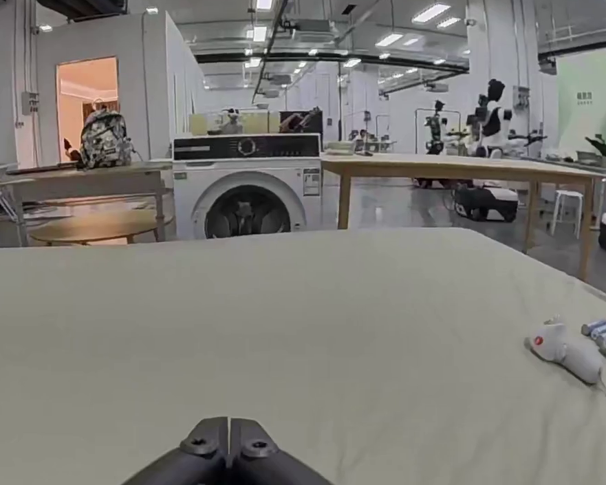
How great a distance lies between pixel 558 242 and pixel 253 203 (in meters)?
3.299

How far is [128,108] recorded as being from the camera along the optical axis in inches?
225.13

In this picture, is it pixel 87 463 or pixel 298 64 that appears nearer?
pixel 87 463

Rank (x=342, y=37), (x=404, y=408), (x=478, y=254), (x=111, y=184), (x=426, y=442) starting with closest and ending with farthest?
(x=426, y=442) → (x=404, y=408) → (x=478, y=254) → (x=111, y=184) → (x=342, y=37)

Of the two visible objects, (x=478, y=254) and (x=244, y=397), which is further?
(x=478, y=254)

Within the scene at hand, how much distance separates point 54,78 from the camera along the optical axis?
529.7 cm

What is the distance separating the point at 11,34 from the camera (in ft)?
14.196

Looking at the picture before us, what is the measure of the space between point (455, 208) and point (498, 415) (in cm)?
452.9

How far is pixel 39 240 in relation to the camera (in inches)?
61.25

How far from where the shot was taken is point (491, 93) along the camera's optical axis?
3.946 meters

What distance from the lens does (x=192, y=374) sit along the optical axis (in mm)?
431

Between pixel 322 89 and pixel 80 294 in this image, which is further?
pixel 322 89

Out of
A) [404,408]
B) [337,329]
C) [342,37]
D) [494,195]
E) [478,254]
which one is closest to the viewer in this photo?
[404,408]

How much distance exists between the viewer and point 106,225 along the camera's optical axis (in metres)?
1.739

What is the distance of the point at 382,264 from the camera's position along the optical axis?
844 millimetres

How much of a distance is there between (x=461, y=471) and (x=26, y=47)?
721.7 centimetres

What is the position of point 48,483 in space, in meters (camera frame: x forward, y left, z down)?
(0.243, 0.209, 0.211)

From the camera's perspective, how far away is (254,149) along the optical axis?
1.478 meters

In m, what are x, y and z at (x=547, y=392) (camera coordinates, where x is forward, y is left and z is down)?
(0.392, -0.299, 0.171)

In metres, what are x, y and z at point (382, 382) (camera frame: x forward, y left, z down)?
(0.433, -0.096, 0.160)

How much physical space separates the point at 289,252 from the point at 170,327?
0.422 meters

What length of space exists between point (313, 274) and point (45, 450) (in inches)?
22.76

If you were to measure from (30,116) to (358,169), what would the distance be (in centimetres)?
608.0
